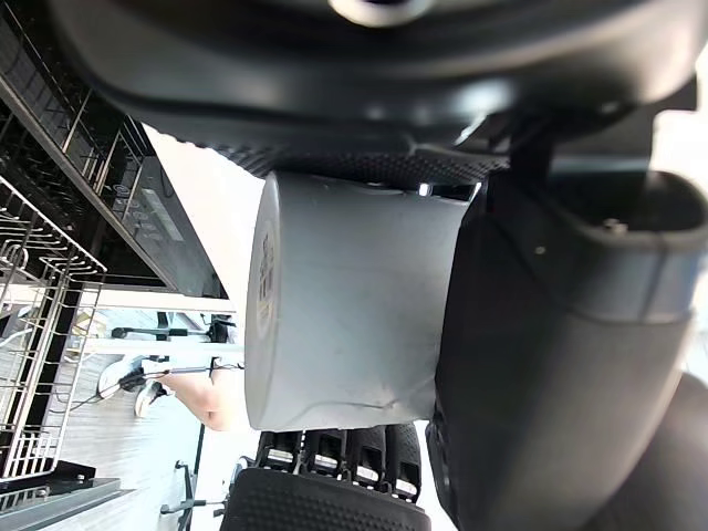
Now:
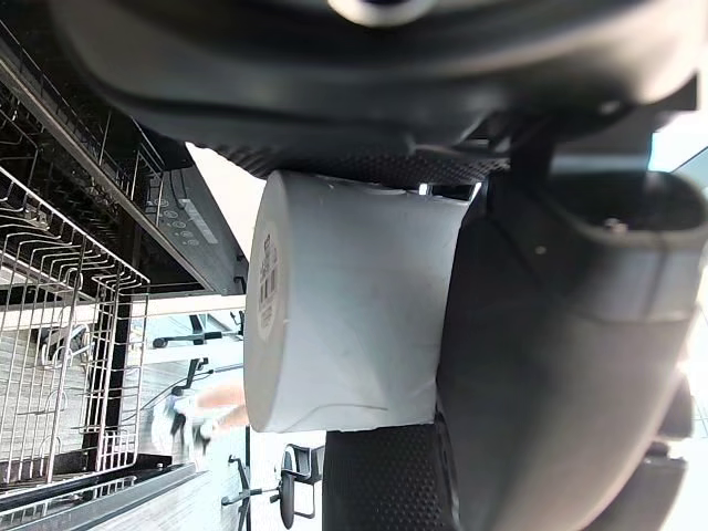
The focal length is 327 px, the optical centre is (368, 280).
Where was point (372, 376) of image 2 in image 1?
moved
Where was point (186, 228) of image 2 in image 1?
[148, 221]
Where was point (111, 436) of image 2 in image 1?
[28, 438]
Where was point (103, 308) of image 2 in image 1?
[48, 292]
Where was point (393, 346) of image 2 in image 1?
moved
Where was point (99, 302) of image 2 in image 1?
[44, 285]
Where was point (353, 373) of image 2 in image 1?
moved
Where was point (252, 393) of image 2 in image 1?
on the gripper
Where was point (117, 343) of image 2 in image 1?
[58, 333]
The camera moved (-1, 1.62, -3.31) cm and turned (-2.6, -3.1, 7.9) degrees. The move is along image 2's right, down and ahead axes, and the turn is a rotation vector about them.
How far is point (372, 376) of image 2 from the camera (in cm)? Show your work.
Same point in image 1: it moved, so can't triangulate
Depth ≈ 7.2 cm
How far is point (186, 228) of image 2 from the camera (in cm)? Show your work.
Same point in image 1: (148, 221)
Lens distortion: small
Corrected for the turn = (148, 221) rotated by (2.6, 3.1, -7.9) degrees = (165, 237)
Parallax in x = 165 - 186 = -21 px
Pixels from centre = 165 - 368 = -203 px
Depth = (focal length * move right - pixels from centre * move ahead) / parallax = (327 * (-1) - (-203) * (-3.31)) / (-21) = (-327 - 671.93) / (-21) = -998.93 / (-21) = 47.6 cm
